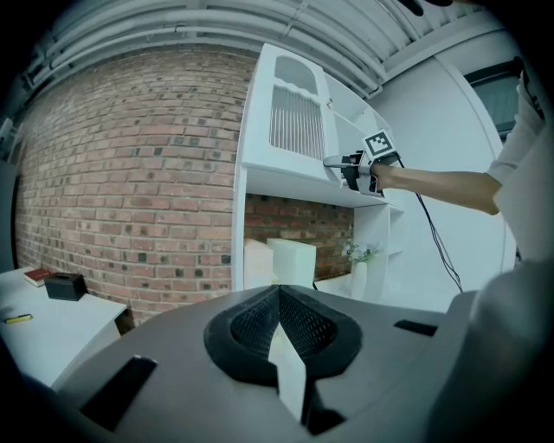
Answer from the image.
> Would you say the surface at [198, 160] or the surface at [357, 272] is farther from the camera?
the surface at [357, 272]
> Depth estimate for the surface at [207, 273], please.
50.7 centimeters
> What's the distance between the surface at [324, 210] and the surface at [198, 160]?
70.8 centimeters
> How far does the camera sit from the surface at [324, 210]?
75.5 centimeters
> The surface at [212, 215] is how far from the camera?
52.3 centimeters
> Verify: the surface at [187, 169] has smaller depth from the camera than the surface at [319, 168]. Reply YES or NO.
NO
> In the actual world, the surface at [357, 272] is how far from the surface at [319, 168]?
55.6 centimeters
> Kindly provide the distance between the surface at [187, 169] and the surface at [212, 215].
23.3 centimeters
